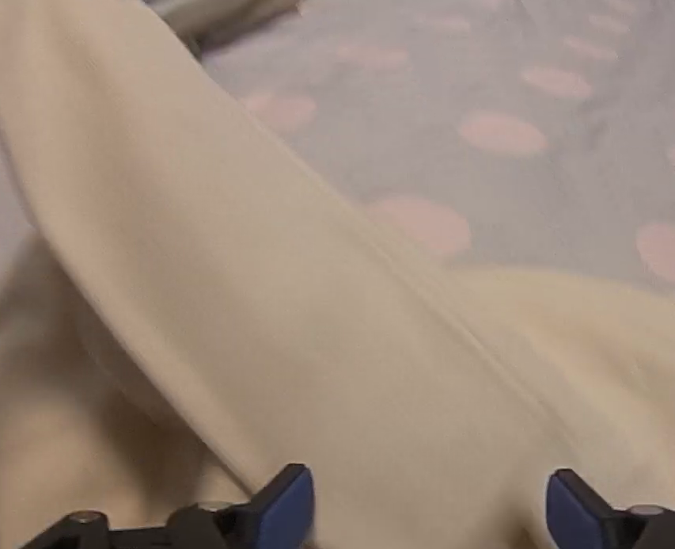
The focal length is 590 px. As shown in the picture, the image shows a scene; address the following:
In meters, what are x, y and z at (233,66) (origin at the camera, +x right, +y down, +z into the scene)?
(-0.107, -0.206, 0.557)

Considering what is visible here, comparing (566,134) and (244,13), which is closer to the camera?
(566,134)

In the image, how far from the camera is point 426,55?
1.907ft

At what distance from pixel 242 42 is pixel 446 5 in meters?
0.288

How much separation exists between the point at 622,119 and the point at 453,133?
183 mm

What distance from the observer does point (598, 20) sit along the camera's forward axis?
741 mm

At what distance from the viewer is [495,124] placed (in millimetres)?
477

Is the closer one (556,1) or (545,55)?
(545,55)

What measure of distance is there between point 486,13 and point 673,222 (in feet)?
1.454

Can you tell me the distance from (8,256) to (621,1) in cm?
95.3

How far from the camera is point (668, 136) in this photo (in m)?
0.487

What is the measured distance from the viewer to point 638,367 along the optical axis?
0.261 meters

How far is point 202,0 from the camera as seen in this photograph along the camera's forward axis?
54.5 cm

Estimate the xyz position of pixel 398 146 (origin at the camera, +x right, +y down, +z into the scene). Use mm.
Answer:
(44, -98, 445)

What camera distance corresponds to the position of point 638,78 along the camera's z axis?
1.933 feet

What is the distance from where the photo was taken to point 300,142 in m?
0.447

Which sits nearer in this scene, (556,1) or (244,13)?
(244,13)
